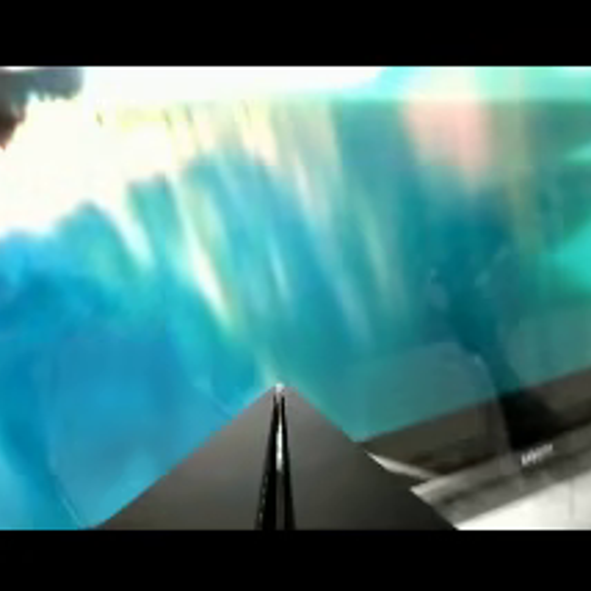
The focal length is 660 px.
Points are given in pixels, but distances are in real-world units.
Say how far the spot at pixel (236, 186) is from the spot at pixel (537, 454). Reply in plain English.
Straight-line distance, the spot at pixel (236, 186) to the spot at pixel (537, 454): 11.1 inches.
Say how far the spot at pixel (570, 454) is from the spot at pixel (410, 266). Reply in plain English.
Straight-line distance, the spot at pixel (570, 454) to the spot at pixel (410, 266): 7.7 inches.
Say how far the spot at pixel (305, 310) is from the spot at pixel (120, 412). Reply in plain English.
Straight-line distance, the spot at pixel (305, 310) to the spot at pixel (120, 412): 4.5 inches.
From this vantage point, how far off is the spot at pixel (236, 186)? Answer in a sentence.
The image puts the spot at pixel (236, 186) at a depth of 13.8 inches.
